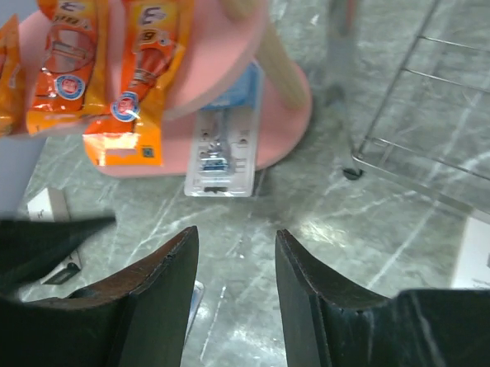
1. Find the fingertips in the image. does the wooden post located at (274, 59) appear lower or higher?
higher
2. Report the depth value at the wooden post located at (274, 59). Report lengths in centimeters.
32.9
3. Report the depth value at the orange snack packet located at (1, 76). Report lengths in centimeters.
35.8
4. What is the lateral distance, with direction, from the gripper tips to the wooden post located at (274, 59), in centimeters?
right 3.2
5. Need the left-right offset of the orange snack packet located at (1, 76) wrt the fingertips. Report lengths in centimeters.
left 27.0
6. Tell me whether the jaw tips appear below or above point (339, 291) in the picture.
above
